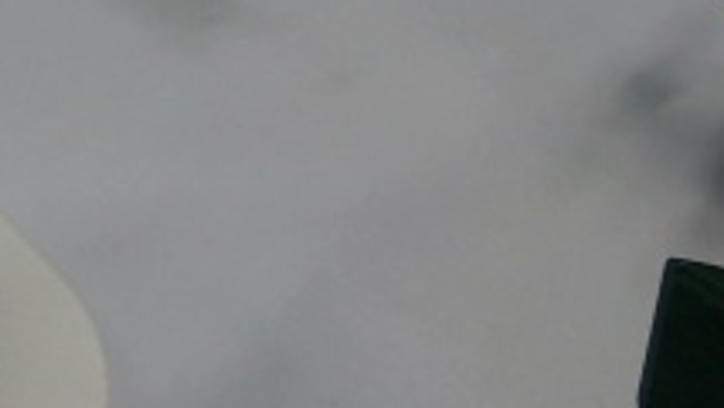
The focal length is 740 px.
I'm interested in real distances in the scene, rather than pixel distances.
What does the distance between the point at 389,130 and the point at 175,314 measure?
0.144 m

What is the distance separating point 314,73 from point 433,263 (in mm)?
107

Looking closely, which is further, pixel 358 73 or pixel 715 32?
pixel 715 32

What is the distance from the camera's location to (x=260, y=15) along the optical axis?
1.165ft

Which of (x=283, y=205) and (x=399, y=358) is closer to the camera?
(x=399, y=358)

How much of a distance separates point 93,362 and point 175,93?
0.492ft

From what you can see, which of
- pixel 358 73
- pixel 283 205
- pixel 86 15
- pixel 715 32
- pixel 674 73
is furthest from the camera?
pixel 715 32

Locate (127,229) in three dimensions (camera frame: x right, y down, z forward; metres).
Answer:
(-0.081, 0.009, 0.246)

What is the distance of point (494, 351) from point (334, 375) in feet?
0.219

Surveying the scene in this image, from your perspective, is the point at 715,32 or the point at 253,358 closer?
the point at 253,358

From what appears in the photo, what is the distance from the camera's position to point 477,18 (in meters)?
0.432

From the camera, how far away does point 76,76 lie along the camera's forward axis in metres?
0.281

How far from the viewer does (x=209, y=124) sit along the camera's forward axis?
0.966ft

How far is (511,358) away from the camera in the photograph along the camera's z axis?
0.280m

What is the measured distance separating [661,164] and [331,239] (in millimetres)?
207

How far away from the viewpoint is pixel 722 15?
564 millimetres

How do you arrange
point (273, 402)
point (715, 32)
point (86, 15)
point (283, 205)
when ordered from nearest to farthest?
point (273, 402) < point (283, 205) < point (86, 15) < point (715, 32)

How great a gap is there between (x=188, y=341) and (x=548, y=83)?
26.5 centimetres

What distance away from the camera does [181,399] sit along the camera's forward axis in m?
0.214

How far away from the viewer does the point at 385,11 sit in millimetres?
400

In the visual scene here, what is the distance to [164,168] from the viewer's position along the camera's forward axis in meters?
0.270

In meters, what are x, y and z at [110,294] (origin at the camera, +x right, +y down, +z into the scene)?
(-0.081, 0.029, 0.227)

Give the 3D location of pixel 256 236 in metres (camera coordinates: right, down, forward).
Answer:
(-0.039, 0.012, 0.267)
